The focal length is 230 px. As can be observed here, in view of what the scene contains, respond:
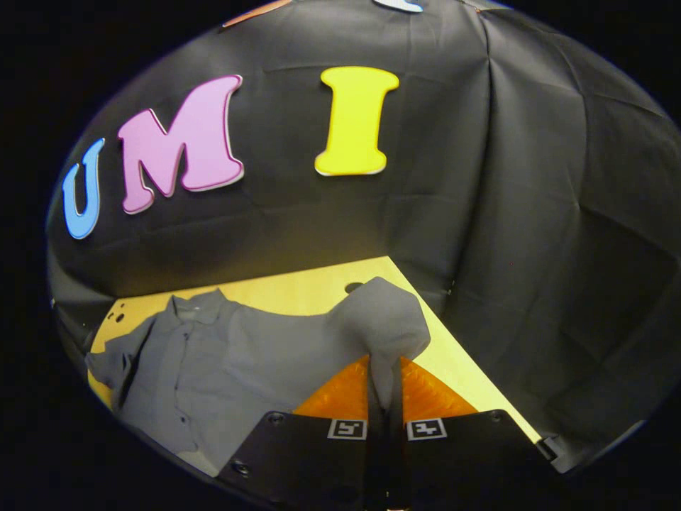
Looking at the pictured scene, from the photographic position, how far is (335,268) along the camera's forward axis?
25.35 inches

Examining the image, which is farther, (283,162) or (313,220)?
(313,220)

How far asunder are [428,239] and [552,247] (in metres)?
0.351

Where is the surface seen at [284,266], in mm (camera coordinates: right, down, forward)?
(-159, 34, 625)

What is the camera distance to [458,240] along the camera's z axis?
1.949ft

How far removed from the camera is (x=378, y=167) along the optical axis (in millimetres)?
479

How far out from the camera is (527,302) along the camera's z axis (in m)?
0.436

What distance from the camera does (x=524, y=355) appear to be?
0.449m

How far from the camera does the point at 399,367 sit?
0.115m

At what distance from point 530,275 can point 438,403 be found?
21.91 inches

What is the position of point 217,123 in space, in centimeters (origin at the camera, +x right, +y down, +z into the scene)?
(-26.6, -29.9, 33.5)

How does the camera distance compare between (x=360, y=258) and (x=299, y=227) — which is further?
(x=360, y=258)

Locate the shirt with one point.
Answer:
(221, 355)

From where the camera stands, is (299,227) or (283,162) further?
(299,227)

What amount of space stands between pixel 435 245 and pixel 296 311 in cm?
43.4

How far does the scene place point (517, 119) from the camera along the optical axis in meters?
0.353

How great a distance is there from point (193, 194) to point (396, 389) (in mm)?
541

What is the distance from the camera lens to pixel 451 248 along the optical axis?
607 millimetres
